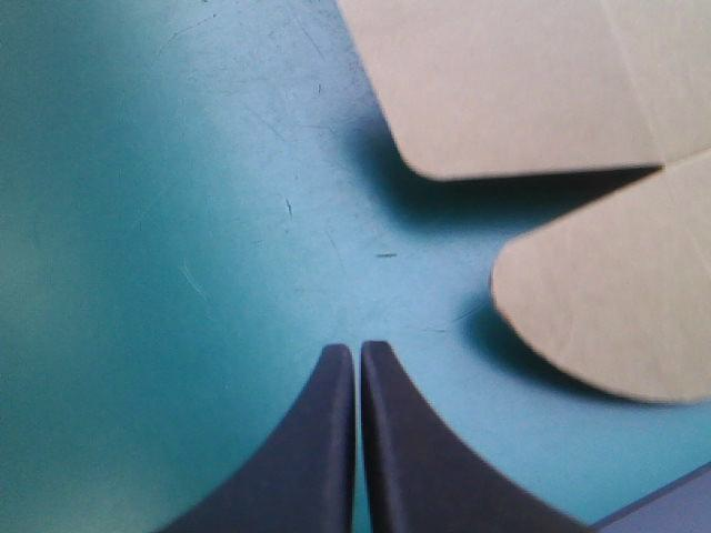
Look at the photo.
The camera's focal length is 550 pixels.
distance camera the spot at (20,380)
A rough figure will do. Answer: approximately 22 cm
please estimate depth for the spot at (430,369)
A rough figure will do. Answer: approximately 22 cm
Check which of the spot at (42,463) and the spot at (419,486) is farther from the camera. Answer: the spot at (42,463)
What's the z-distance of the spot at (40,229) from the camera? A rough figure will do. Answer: approximately 24 cm
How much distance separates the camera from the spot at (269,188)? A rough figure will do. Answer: approximately 25 cm
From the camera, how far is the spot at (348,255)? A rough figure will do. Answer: approximately 24 cm
